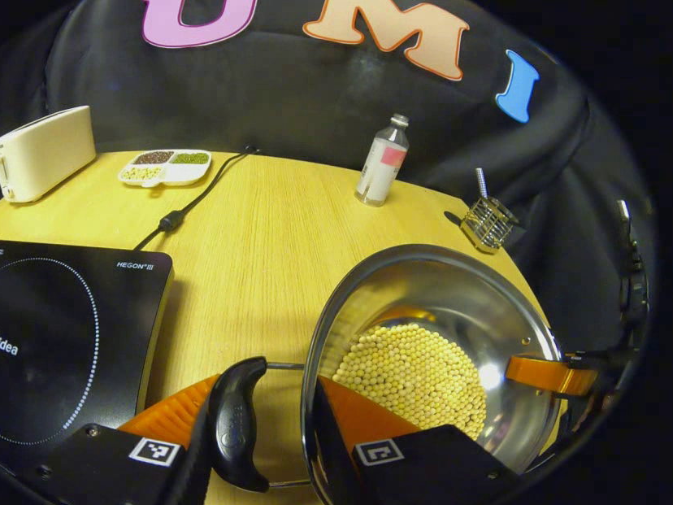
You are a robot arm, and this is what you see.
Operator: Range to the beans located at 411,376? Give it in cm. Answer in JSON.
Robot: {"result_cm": 19}
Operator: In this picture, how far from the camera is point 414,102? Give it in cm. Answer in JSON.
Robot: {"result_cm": 47}
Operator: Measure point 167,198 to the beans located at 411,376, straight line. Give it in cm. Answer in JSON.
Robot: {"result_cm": 39}
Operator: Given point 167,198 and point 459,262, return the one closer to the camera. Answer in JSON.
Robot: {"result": "point 459,262"}
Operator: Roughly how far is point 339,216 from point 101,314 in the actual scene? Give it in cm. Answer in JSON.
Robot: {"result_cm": 35}
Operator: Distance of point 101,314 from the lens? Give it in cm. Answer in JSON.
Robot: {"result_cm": 12}
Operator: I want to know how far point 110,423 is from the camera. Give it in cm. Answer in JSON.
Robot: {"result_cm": 7}
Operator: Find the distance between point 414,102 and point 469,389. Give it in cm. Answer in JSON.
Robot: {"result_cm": 58}
